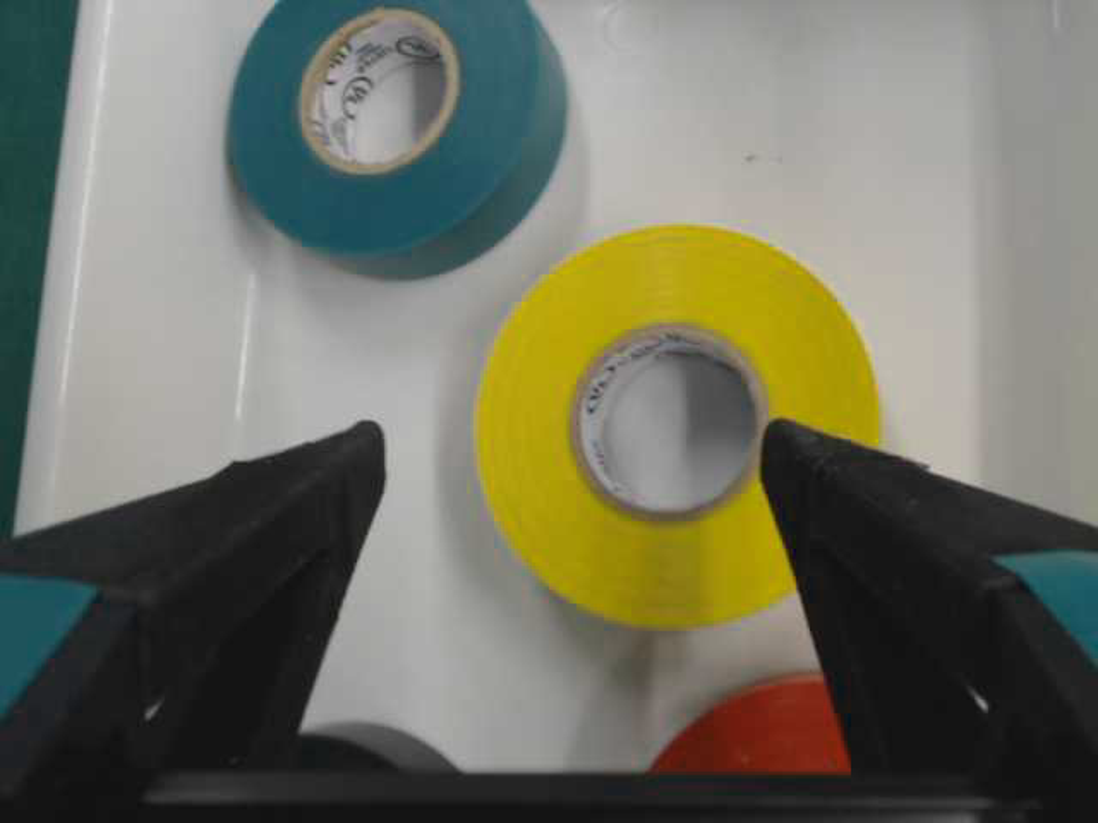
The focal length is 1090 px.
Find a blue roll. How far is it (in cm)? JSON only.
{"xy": [414, 215], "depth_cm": 22.0}
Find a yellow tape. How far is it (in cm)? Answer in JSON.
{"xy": [707, 566], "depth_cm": 19.0}
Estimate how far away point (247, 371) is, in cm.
24.8
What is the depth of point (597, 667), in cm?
21.3
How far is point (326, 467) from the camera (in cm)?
14.2
